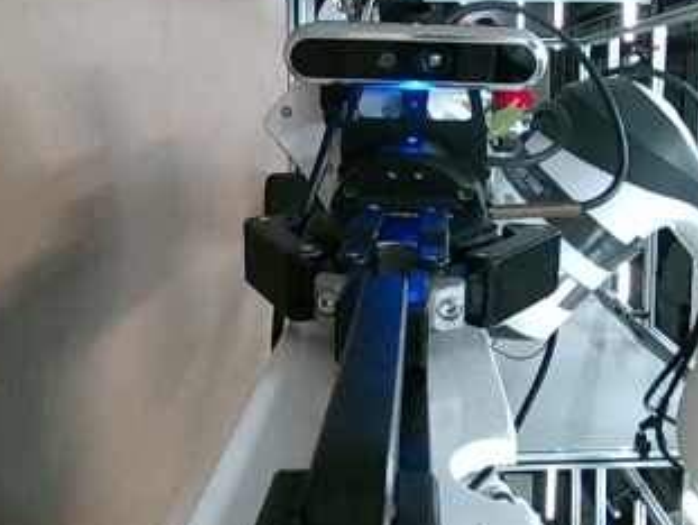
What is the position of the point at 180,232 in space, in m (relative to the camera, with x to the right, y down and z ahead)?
(-0.130, -0.025, 0.689)

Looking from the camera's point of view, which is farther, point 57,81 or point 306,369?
point 57,81

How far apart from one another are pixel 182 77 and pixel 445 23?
1.117 ft

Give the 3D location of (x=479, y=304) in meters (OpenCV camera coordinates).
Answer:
(0.046, 0.014, 0.304)

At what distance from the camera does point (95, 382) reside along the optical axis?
19.47 inches

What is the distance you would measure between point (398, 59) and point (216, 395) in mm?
551

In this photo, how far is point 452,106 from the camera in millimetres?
371

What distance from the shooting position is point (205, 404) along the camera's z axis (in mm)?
785

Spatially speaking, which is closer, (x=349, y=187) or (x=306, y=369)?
(x=306, y=369)

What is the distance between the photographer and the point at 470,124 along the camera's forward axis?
0.36 meters

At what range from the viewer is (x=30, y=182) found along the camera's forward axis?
0.40 meters

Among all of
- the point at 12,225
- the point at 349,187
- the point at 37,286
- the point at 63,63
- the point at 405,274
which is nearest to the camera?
the point at 405,274

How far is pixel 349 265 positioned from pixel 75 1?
0.26 m

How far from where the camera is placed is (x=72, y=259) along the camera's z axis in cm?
45.4

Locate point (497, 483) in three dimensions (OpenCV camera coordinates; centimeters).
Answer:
(4.1, 6.0, 24.2)

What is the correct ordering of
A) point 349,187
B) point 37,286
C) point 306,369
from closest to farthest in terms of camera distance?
1. point 306,369
2. point 349,187
3. point 37,286

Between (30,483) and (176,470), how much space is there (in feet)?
0.93

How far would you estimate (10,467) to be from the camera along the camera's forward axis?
0.39m

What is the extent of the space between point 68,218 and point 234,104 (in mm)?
505

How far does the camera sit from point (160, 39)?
617 mm

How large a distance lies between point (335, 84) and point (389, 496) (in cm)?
24.9

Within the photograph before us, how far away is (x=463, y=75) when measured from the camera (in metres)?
0.36

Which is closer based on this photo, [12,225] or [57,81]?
[12,225]
